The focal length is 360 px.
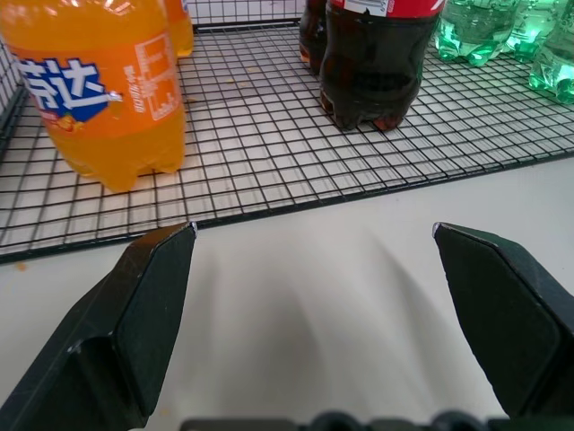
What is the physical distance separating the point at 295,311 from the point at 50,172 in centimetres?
15.6

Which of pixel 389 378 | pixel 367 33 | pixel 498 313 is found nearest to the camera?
pixel 498 313

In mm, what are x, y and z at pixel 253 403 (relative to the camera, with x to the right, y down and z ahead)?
(-11, 62, 117)

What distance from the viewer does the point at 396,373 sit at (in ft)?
0.418

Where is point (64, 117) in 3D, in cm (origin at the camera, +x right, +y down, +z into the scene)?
(-9.5, -4.3, 15.0)

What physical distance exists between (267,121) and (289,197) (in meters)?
0.079

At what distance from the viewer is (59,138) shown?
159 millimetres

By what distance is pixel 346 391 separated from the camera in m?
0.122

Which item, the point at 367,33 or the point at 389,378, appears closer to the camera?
the point at 389,378

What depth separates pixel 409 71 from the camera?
0.204 m

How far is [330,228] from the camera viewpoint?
17.6cm

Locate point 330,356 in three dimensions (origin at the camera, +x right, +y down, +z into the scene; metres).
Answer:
(0.016, 0.052, 0.131)

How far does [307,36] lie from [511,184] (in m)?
0.185

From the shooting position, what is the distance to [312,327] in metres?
0.138

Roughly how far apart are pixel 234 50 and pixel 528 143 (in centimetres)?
26.0

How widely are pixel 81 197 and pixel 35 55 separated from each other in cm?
7.1

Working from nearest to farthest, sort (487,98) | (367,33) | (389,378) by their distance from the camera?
(389,378)
(367,33)
(487,98)

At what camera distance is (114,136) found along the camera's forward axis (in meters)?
0.160

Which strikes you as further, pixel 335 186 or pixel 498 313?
pixel 335 186

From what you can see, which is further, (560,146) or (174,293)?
(560,146)

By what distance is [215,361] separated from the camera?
0.415 feet

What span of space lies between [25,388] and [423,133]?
244mm

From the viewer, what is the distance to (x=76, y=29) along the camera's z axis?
0.431 ft
